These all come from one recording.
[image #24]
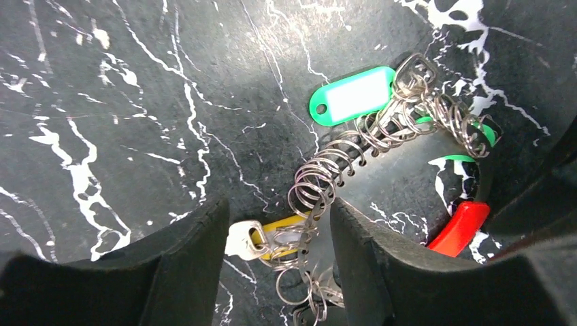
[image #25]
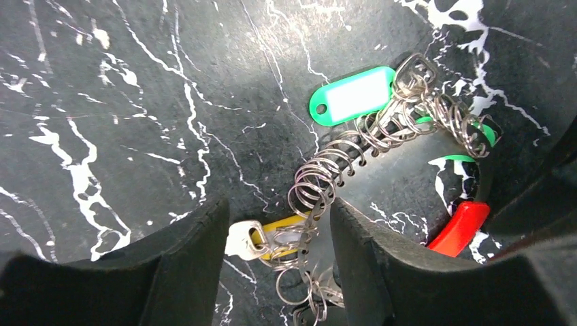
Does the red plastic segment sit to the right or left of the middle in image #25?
Right
